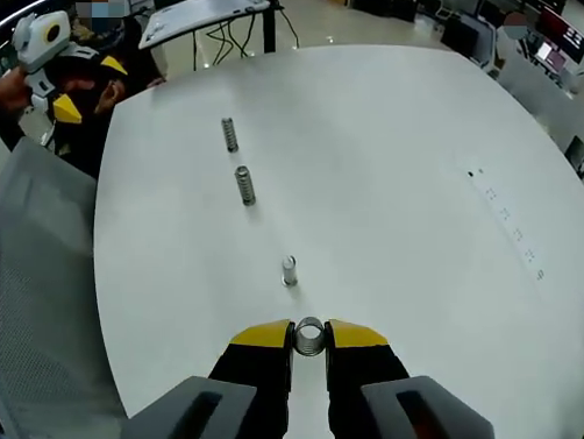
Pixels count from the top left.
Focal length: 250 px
depth check: the small spring at (308, 334) vs the spot at pixel (400, 40), which is farther
Answer in a sentence. -> It's the spot at pixel (400, 40).
Tell me the distance from the viewpoint to the spot at pixel (364, 319). Tell me briefly. -> Maybe 22.8 cm.
Tell me the distance from the viewpoint to the spot at pixel (260, 249). Tell me briefly. -> 26.6 cm from the camera.
Which of the two, the spot at pixel (306, 42) or the spot at pixel (159, 133), is further from the camera? Tell me briefly. -> Probably the spot at pixel (306, 42).
Relative to the camera, is the spot at pixel (404, 139) nearer than the spot at pixel (465, 217)? -> No.
Estimate, in the real 3D scene, the distance from the spot at pixel (404, 139) to the spot at pixel (364, 319). Tell me briefly. -> Somewhere around 28.7 cm.
